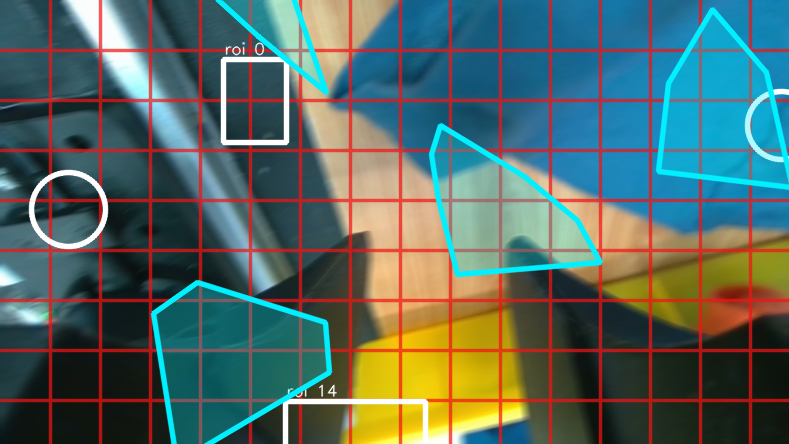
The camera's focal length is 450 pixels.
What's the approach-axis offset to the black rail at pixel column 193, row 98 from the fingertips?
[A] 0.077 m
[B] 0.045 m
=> B
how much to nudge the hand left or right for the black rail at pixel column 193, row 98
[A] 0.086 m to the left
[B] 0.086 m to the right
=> A
